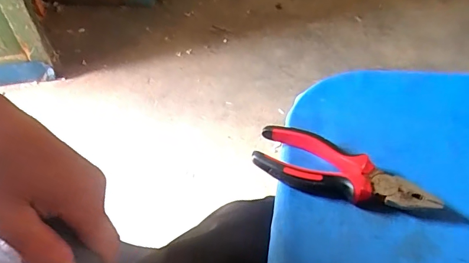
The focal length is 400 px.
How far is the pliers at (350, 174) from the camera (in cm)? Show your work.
Edge pixels: (262, 132), (444, 207)
Physical size parallel to the image plane ~ 17.4 cm
Apparent size = sqrt((444 - 262)**2 + (207 - 132)**2) = 197 px
Distance = focal length * physical size / apparent size = 400 * 17.4 / 197 = 35.3 cm
